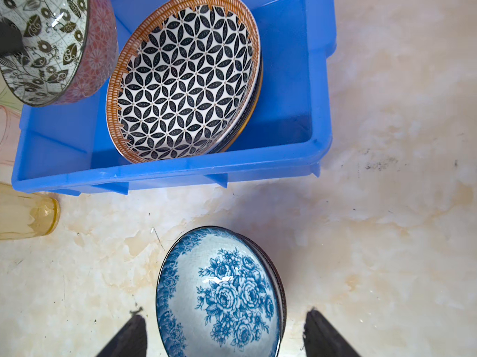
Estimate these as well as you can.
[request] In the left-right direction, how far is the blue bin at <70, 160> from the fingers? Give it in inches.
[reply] left by 8.8
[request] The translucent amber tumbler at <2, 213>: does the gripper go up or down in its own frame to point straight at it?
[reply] down
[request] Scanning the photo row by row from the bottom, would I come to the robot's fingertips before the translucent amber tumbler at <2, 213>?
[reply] yes
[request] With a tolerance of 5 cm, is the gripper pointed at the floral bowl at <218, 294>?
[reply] no
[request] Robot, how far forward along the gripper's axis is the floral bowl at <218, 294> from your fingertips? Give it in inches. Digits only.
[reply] 4.0
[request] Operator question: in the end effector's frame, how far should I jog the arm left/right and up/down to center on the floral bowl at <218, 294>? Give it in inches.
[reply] left by 0.1 and down by 4.0
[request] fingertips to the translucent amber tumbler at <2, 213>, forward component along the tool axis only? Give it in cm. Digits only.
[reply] 21.2
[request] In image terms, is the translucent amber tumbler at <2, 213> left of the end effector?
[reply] yes
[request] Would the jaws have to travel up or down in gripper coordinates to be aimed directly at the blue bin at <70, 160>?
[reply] down
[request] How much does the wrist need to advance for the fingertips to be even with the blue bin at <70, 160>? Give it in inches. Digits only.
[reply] 10.6
